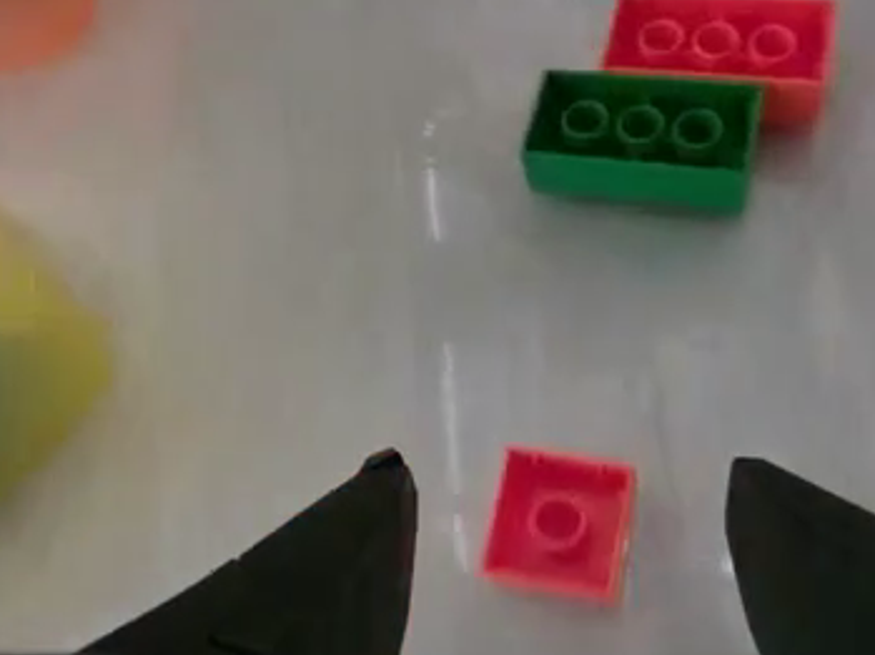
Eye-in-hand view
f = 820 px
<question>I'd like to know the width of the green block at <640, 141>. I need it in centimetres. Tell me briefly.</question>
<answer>3.6 centimeters</answer>
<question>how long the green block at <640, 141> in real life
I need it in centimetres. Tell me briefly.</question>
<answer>6.3 centimeters, roughly.</answer>
